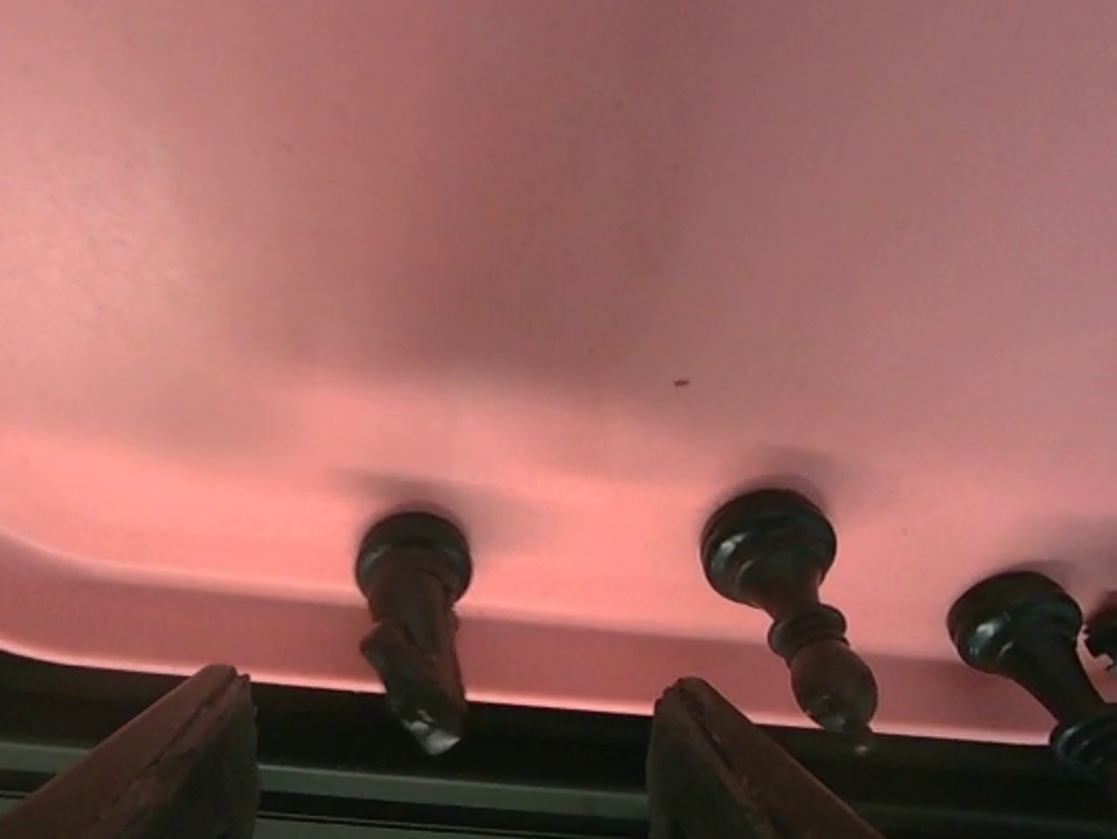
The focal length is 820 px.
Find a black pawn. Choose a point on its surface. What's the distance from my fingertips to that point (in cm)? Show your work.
Where the fingertips would meet: at (462, 720), depth: about 9.5 cm
Black pawn: at (770, 545), depth: about 11.7 cm
Ahead = object depth - fingertip depth = 11.7 - 9.5 = 2.2 cm
Right of the fingertips: about 4.5 cm
Down from the fingertips: about -1.7 cm
Total distance = sqrt(ahead^2 + right^2 + down^2) = sqrt(2.2^2 + 4.5^2 + (-1.7)^2) = 5.3 cm
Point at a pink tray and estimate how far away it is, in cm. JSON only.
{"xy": [208, 243], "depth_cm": 9.9}
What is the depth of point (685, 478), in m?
0.120
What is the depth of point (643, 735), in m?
0.163
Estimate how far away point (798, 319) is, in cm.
10.6
